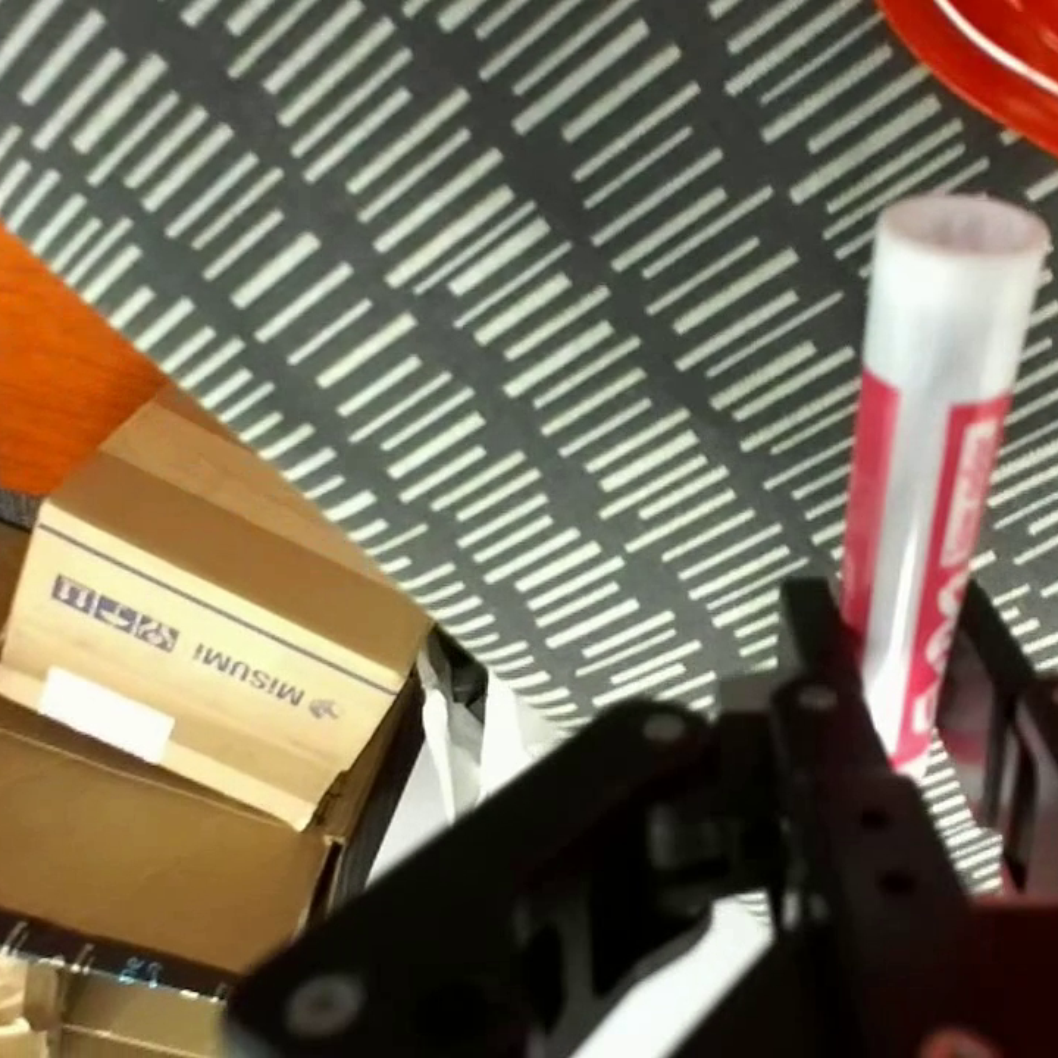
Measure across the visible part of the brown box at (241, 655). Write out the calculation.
Actual size ~ 29.5 cm
Opposite edges: (43, 508), (363, 745)
Size in pixels = sqrt((363 - 43)**2 + (745 - 508)**2) = 398 px
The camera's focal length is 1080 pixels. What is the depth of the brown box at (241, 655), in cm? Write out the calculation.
Depth = focal length * actual size / size in pixels = 1080 * 29.5 / 398 = 80.1 cm
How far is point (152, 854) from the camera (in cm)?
89.5
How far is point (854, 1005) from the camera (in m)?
0.07
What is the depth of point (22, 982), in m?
0.94
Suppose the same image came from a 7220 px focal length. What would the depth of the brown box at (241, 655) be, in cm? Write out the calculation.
Depth = focal length * actual size / size in pixels = 7220 * 29.5 / 398 = 535.2 cm
